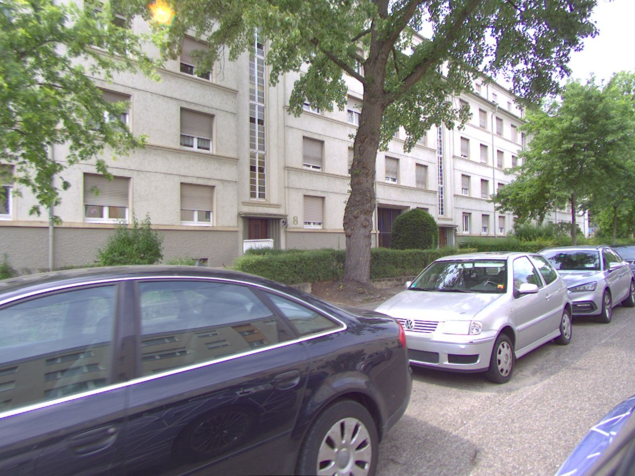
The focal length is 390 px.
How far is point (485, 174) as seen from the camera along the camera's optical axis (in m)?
35.4

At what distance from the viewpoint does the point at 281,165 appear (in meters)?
19.3

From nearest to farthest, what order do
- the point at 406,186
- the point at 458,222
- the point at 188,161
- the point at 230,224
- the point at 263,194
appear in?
the point at 188,161 → the point at 230,224 → the point at 263,194 → the point at 406,186 → the point at 458,222

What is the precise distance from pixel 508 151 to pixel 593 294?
35421mm

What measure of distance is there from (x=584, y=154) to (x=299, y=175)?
47.4ft

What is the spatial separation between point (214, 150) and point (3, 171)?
32.8 feet

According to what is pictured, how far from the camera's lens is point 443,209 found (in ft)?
103

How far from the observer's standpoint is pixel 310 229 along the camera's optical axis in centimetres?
2045

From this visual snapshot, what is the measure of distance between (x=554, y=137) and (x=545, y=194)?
3835 millimetres

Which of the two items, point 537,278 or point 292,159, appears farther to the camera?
point 292,159

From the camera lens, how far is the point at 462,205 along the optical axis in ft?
106

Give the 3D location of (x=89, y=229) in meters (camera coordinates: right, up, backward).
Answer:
(-7.90, 0.28, -13.12)

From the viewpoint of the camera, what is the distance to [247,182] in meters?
18.0

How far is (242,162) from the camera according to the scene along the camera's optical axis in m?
17.8

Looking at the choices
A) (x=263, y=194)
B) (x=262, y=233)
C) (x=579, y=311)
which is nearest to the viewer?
(x=579, y=311)

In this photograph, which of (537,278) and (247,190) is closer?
(537,278)

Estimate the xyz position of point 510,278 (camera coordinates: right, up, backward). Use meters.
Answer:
(2.37, -0.48, -5.07)

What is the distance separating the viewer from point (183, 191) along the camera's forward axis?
15.8 metres

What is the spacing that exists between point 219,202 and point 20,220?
7.24 m

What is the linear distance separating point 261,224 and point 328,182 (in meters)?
4.74

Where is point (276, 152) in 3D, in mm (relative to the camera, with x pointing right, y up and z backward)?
(-2035, 4087, -19296)

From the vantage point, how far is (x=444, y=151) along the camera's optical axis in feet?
104
